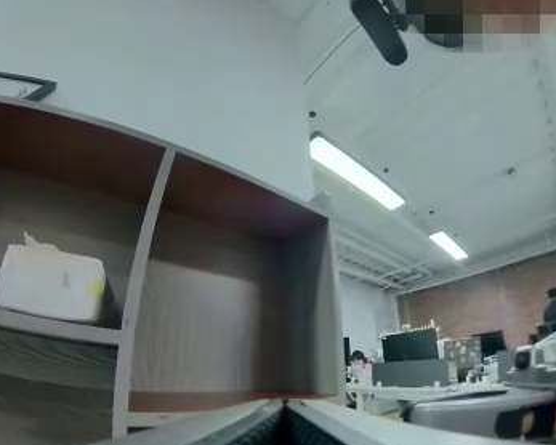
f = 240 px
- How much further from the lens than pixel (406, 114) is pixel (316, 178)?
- 2.0ft
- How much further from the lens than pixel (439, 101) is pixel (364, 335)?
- 6.8ft
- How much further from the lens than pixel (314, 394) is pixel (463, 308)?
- 10.8ft
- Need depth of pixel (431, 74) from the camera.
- 5.2ft
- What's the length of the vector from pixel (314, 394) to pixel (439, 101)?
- 7.6ft
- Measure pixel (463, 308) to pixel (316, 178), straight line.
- 12.3ft
